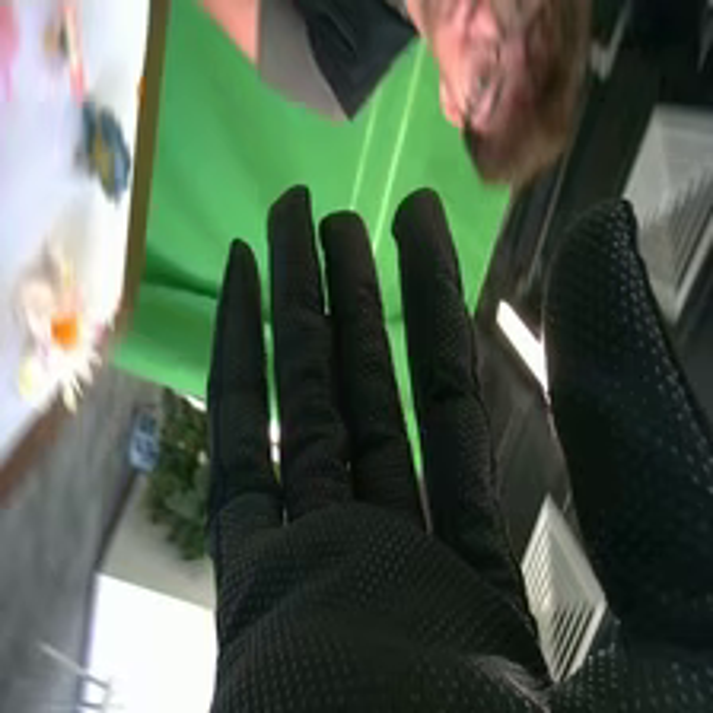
<question>Which has the larger distance to the camera, the point at (510,240) or the point at (74,208)?
A. the point at (510,240) B. the point at (74,208)</question>
<answer>A.</answer>
<question>How far away from the viewer does the point at (186,552) sit?
A. 2672 centimeters B. 586 centimeters C. 1251 centimeters D. 274 centimeters</question>
<answer>D.</answer>
<question>what is distance between the point at (510,240) and the point at (128,523)
A. 318 centimeters B. 553 centimeters C. 182 centimeters</question>
<answer>A.</answer>
<question>Range to the point at (186,163)?
A. 69 centimeters B. 128 centimeters C. 237 centimeters</question>
<answer>B.</answer>
<question>For the log: distance between the point at (186,552) and the point at (389,144)?
A. 239 centimeters B. 427 centimeters</question>
<answer>A.</answer>
